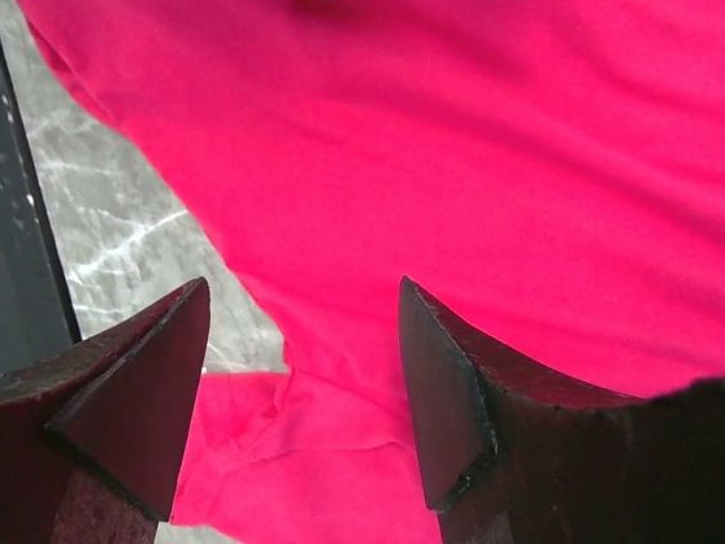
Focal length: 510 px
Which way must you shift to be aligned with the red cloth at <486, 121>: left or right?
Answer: Looks like right.
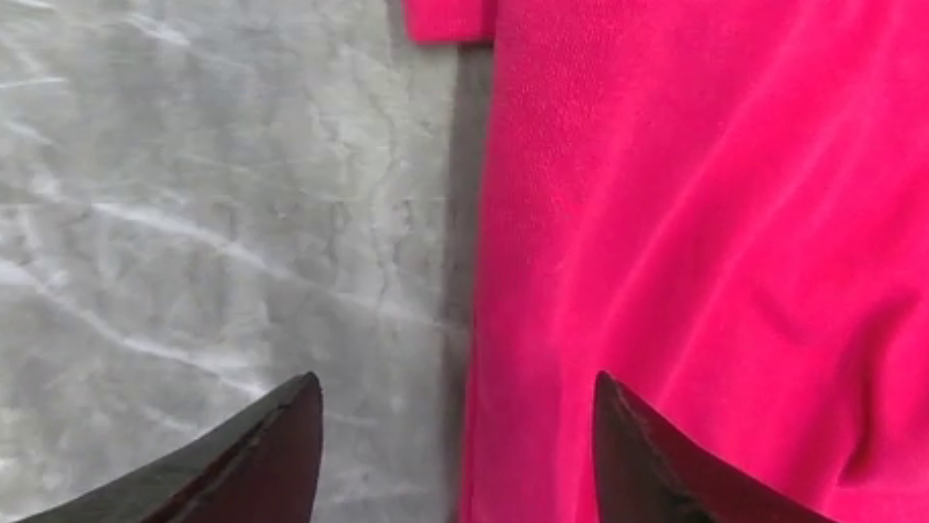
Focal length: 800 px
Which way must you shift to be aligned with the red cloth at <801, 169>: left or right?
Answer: Looks like right.
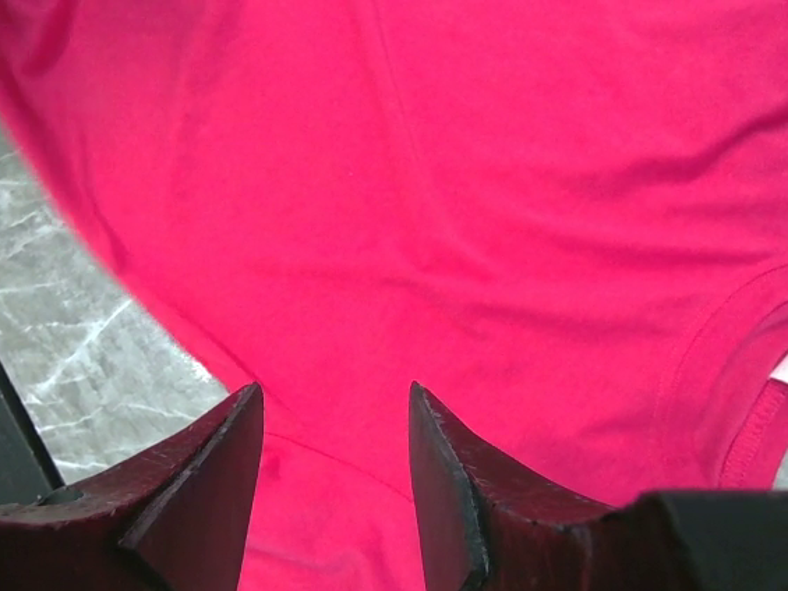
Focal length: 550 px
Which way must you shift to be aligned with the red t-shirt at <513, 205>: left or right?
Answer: Looks like right.
